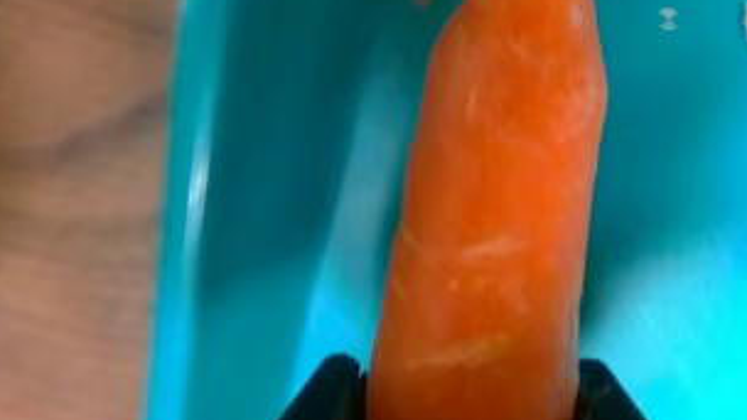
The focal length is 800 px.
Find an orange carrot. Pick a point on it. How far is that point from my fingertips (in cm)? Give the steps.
Where the fingertips would meet: pixel (456, 397), depth: about 9.5 cm
Orange carrot: pixel (475, 345), depth: about 7.6 cm
Forward = object depth - fingertip depth = 7.6 - 9.5 = -1.9 cm
Right of the fingertips: about 0.2 cm
Down from the fingertips: about -1.2 cm
Straight-line distance = sqrt(forward^2 + right^2 + down^2) = sqrt((-1.9)^2 + 0.2^2 + (-1.2)^2) = 2.3 cm
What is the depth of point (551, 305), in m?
0.077
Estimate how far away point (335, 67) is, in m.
0.092
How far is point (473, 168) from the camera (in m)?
0.075
